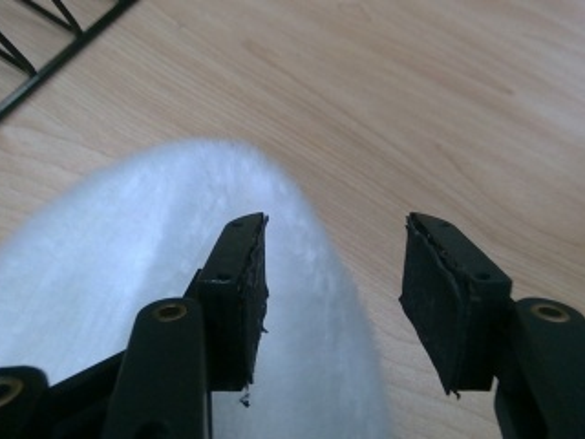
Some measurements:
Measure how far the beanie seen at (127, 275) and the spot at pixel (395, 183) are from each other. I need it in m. 0.129 meters.
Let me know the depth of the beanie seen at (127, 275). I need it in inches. 6.6 inches.
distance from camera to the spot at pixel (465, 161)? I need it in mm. 202 millimeters.
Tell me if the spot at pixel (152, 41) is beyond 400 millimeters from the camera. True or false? False.
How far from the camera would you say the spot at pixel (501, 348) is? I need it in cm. 6.9 centimeters.
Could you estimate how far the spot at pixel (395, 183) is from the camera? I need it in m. 0.194 meters.
